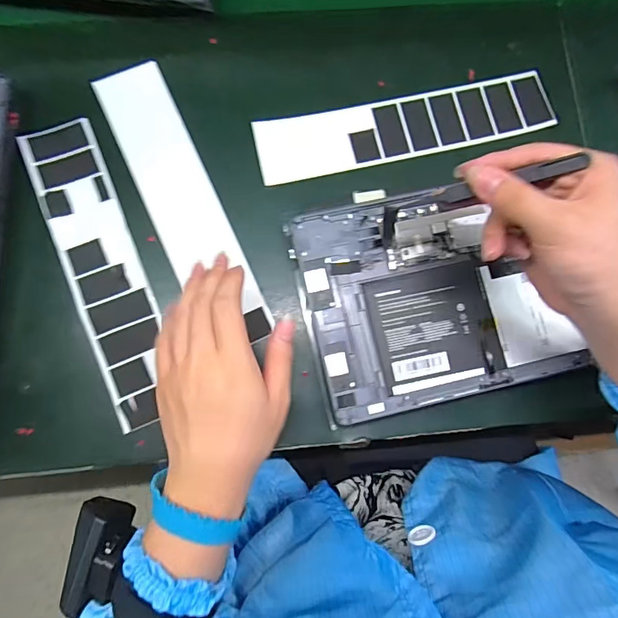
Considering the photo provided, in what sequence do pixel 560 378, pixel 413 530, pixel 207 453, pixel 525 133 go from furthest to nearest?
pixel 525 133, pixel 560 378, pixel 413 530, pixel 207 453

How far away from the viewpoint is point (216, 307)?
0.282m

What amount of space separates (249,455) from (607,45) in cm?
48.9

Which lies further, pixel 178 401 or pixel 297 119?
pixel 297 119

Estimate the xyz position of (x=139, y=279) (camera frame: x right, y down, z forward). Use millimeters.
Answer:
(-142, -25, 368)

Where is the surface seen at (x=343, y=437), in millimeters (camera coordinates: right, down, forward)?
(28, 104, 355)

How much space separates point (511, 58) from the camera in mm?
413

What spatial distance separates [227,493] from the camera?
0.902 feet

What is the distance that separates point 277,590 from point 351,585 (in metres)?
0.061

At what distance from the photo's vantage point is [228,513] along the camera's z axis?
276 mm

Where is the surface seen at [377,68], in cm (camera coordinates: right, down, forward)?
(6.2, -21.7, 39.6)

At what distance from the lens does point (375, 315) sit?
1.135 feet

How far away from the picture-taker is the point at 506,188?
0.256 m

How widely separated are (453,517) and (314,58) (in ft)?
1.313

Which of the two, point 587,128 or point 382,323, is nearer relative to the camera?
point 382,323

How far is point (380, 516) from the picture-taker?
35.5 cm

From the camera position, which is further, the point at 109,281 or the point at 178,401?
the point at 109,281

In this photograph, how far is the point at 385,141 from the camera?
1.293 ft

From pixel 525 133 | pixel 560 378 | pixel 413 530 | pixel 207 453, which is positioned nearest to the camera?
pixel 207 453

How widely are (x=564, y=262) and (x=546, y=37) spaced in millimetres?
291

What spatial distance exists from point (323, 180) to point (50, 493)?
3.230 feet

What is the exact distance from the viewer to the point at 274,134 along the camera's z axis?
0.384 metres

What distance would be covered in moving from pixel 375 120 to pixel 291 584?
0.386 m
